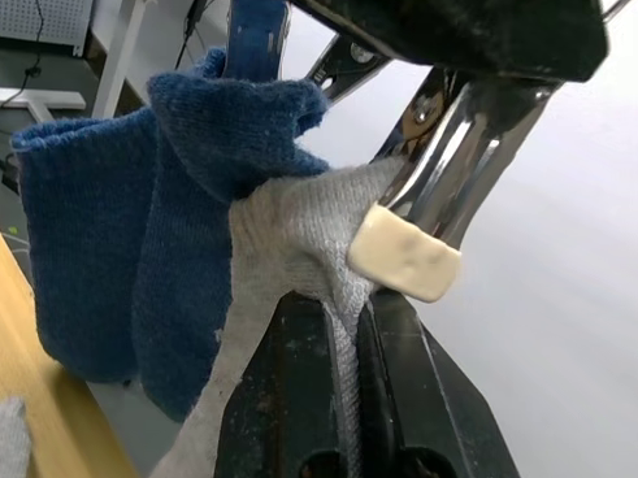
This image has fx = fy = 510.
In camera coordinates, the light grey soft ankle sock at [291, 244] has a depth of 9 cm.
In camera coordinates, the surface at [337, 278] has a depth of 8 cm.
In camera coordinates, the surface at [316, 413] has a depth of 6 cm.
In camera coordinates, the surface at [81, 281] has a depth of 18 cm.
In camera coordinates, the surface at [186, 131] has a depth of 11 cm.
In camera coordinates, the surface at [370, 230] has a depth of 8 cm.
